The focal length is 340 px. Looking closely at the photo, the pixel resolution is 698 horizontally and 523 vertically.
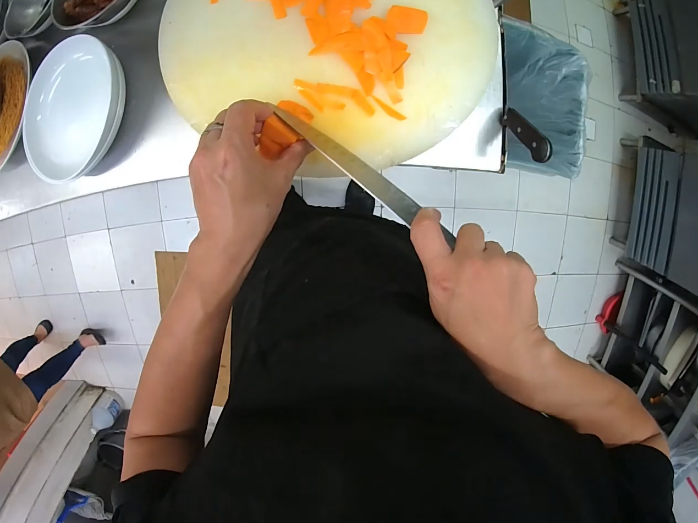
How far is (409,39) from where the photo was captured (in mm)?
289

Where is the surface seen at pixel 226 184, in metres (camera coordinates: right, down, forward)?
(-0.091, -0.060, 0.240)

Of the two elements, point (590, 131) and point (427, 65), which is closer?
point (427, 65)

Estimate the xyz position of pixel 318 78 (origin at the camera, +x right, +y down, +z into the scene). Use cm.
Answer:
(-3.0, -18.6, 30.4)

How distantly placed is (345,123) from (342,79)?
0.05 m

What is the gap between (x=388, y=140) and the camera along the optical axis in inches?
12.88

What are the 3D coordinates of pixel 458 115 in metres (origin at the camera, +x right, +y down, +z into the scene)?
(0.113, -0.156, 0.318)

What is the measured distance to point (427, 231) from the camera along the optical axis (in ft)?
0.85

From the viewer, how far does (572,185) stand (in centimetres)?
125.5

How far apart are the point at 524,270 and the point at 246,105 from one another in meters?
0.25

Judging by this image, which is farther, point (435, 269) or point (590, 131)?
point (590, 131)

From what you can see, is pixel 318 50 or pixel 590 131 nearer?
pixel 318 50

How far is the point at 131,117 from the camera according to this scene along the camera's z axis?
1.224 feet

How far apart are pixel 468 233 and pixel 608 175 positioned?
1555 millimetres

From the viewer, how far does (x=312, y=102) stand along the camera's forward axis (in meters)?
0.31

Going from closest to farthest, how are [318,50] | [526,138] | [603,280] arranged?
[318,50], [526,138], [603,280]

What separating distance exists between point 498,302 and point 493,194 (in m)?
1.17

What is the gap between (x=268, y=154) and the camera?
1.043 feet

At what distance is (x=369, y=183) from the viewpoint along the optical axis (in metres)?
0.29

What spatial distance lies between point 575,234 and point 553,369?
141.0cm

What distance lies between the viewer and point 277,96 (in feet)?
1.01

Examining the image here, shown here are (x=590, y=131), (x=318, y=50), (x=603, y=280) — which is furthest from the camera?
(x=603, y=280)

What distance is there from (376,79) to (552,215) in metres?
1.30
